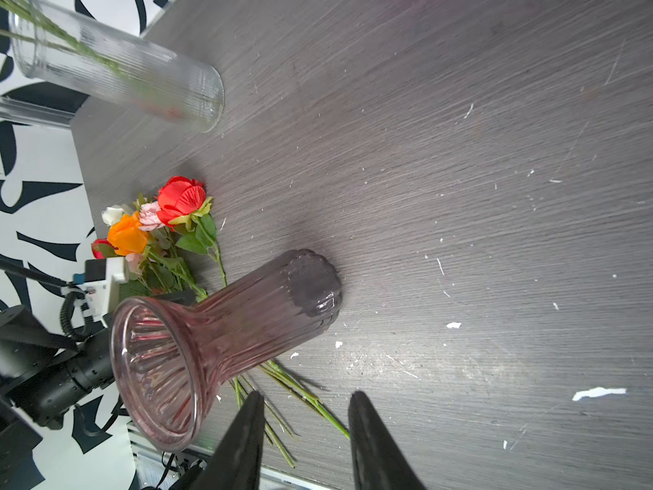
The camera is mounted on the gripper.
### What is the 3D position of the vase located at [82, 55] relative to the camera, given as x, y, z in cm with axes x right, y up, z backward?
(-22.7, 18.2, -27.7)

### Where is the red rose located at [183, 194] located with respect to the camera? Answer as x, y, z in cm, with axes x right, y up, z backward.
(-18.8, 7.5, -41.3)

